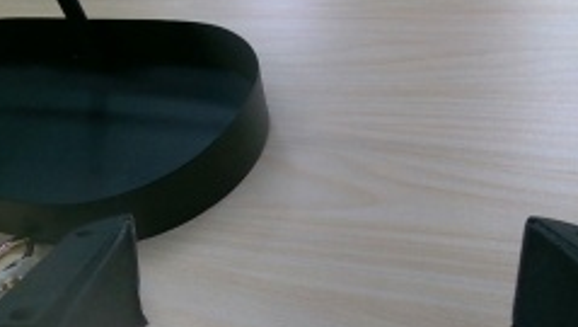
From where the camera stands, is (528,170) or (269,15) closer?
(528,170)

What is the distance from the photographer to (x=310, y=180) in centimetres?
25.0

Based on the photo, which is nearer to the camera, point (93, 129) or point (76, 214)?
point (76, 214)

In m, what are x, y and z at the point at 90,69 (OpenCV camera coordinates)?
(-0.135, -0.064, 0.363)

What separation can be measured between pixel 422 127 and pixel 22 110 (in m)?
0.25

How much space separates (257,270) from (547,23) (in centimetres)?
23.2

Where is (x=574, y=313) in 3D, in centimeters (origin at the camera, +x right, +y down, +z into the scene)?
(4.3, 2.2, 7.7)

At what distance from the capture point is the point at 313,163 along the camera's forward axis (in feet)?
0.85

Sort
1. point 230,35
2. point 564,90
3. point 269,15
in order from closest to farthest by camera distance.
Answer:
point 564,90
point 230,35
point 269,15

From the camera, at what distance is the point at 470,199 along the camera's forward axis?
0.23 metres

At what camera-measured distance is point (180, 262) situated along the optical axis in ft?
0.73

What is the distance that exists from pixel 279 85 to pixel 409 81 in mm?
75

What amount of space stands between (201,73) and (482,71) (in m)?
0.16

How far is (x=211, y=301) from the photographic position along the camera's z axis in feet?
0.67

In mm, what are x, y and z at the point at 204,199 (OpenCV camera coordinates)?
(-39, 17, 242)

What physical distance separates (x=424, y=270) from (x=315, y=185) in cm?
6.8

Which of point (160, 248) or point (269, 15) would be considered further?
point (269, 15)

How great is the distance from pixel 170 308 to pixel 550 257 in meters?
0.16

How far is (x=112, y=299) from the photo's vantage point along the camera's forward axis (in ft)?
0.28

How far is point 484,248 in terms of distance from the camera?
0.20 meters

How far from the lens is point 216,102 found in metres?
0.30

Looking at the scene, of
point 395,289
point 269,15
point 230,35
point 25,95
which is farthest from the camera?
point 269,15

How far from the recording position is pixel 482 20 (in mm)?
333
